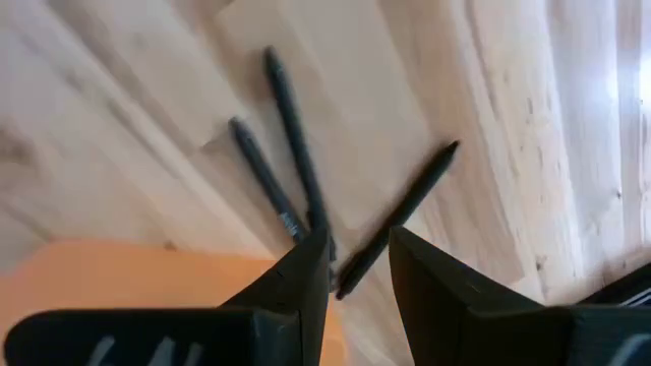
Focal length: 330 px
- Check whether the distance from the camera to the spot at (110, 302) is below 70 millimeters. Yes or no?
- no
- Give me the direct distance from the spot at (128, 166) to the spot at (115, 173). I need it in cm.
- The distance separating the spot at (128, 166) and the spot at (115, 173) is roughly 0.8 centimeters.
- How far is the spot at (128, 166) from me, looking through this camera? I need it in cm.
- Along the camera's viewing axis, the spot at (128, 166) is 18.0 centimeters out.
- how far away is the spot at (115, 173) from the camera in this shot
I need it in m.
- Along the camera's viewing axis, the spot at (115, 173) is 0.180 meters out.
